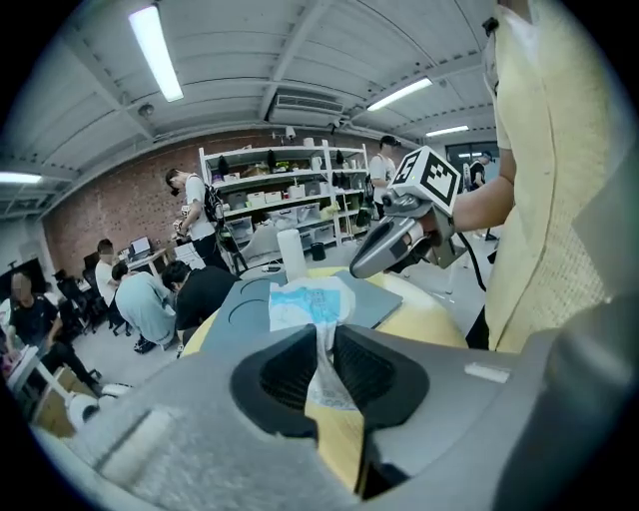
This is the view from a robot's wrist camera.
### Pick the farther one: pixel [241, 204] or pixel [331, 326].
pixel [241, 204]

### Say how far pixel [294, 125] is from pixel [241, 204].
approx. 1.96 metres

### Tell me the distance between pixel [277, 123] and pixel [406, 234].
approx. 3.33 metres

